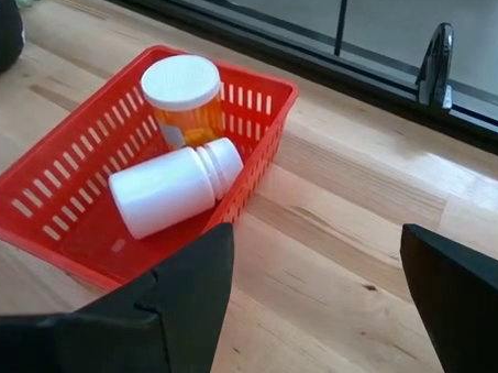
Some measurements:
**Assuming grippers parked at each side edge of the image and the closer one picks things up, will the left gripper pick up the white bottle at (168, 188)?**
yes

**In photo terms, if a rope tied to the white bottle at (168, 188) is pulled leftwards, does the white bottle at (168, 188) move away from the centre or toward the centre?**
away from the centre

